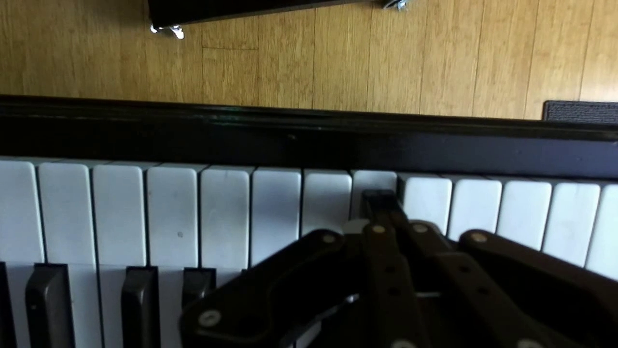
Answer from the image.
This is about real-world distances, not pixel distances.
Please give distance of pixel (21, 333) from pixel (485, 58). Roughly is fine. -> They're about 997mm apart.
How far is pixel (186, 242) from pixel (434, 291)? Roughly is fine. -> Approximately 114mm.
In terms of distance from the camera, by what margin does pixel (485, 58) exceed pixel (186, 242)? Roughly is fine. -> My estimate is 726mm.
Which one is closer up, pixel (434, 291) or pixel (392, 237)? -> Pixel (434, 291).
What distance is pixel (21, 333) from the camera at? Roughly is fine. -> The depth is 172mm.
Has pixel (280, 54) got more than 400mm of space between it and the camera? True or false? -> True
